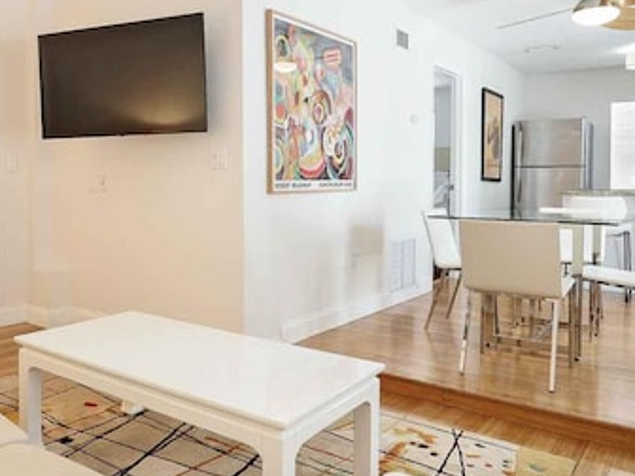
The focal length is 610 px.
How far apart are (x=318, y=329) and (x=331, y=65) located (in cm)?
172

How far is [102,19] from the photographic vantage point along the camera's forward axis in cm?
376

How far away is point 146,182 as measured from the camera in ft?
12.0

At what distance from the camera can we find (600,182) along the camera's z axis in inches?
322

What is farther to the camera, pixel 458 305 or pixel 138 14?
pixel 458 305

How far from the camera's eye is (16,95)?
4053 mm

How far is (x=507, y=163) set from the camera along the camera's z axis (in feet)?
25.2

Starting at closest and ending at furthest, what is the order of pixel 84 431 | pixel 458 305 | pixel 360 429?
pixel 360 429 → pixel 84 431 → pixel 458 305

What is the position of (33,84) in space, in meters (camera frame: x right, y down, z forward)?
(-2.06, -1.12, 4.09)

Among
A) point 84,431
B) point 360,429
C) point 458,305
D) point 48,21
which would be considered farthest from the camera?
point 458,305

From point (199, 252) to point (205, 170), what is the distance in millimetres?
472

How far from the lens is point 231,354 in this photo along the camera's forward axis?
2.01 metres

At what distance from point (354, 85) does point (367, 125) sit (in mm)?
346

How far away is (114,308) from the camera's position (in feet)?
12.7

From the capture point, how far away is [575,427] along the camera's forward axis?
2764mm

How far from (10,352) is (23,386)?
1.71 meters

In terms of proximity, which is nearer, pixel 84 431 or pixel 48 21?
pixel 84 431

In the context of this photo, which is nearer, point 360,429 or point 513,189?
point 360,429

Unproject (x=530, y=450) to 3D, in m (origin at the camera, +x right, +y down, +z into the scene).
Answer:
(0.82, 0.83, 2.60)

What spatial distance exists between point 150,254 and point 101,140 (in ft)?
2.86

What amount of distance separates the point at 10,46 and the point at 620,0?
13.1 feet

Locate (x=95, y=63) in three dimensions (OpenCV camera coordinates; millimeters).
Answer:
(-1354, -1066, 3481)

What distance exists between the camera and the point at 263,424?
58.8 inches
